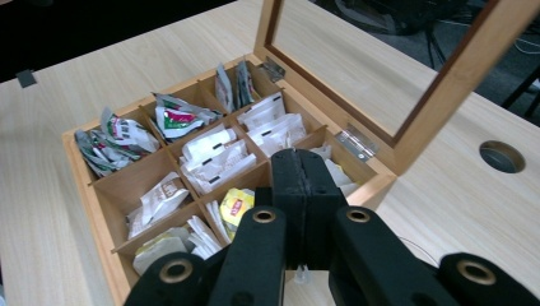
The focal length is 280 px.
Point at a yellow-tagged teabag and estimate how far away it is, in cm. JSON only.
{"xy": [238, 200], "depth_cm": 23.5}
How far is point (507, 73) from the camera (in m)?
1.41
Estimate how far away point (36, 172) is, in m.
0.34
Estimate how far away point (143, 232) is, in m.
0.21
